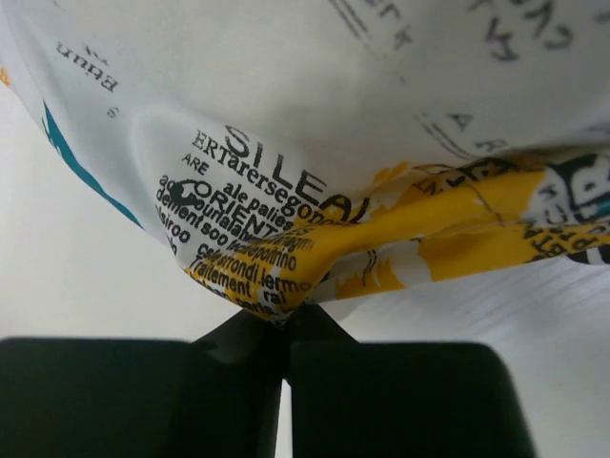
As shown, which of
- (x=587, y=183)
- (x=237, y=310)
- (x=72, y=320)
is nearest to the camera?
(x=587, y=183)

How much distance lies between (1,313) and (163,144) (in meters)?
0.294

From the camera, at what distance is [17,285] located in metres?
0.285

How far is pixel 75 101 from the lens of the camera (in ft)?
0.499

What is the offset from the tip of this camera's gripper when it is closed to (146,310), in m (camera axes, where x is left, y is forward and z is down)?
(0.089, 0.074, 0.030)

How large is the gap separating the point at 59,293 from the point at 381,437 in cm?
29.4

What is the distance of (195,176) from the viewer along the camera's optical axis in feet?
0.451

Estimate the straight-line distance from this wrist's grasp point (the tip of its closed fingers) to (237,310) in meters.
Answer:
0.053

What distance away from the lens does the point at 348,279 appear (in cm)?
12.7

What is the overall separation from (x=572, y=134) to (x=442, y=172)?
3.4 centimetres

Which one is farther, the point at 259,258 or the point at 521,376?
the point at 521,376

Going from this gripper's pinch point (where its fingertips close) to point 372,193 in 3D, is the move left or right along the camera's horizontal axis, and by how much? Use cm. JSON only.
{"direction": "right", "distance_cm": 2.8}

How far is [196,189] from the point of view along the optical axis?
5.38 inches

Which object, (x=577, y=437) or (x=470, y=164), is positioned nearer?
(x=470, y=164)

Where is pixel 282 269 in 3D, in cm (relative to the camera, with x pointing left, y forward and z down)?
(0.6, 10.4, 1.0)

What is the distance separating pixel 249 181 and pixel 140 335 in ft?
0.523

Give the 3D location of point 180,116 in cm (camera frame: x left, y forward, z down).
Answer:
(4.7, 14.2, -4.4)

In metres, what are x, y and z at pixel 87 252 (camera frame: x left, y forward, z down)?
(0.132, 0.225, 0.012)

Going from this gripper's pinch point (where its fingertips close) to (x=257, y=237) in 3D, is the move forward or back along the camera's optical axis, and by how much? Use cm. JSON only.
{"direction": "back", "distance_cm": 2.0}

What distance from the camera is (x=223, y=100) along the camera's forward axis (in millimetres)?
134

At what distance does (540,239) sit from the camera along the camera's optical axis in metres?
0.104

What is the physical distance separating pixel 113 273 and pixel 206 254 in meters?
0.121

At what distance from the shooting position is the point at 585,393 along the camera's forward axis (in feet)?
0.433

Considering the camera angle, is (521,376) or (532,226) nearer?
(532,226)

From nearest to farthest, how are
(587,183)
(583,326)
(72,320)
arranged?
(587,183) < (583,326) < (72,320)

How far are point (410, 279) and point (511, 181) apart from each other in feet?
0.136

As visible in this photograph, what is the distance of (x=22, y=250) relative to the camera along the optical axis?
25.8cm
